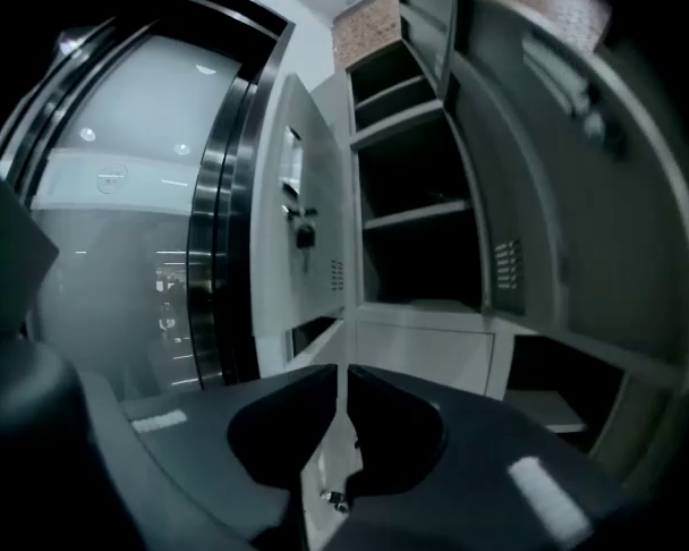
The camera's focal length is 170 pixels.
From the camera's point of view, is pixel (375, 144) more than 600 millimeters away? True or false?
False.
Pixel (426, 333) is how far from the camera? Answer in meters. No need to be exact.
Approximately 0.29 meters.
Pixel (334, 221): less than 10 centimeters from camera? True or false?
False.
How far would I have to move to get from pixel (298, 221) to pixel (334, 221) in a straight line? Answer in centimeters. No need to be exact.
Approximately 14 centimeters.
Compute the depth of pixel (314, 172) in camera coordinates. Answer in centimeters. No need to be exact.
Approximately 25 centimeters.
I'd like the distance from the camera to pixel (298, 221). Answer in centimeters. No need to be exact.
Approximately 21 centimeters.
